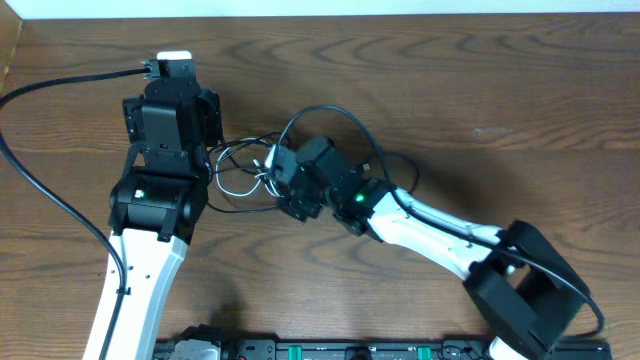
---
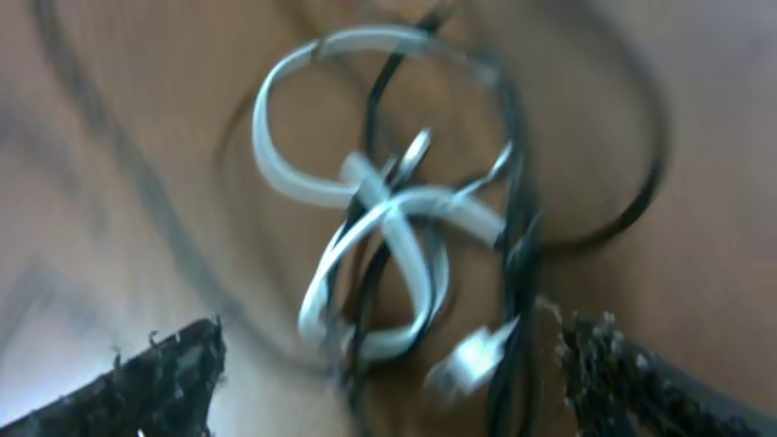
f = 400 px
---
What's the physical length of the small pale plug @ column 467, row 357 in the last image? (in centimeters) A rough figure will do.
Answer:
It's about 5 cm long.
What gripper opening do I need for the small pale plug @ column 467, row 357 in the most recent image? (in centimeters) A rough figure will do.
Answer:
I'd put it at 2 cm.
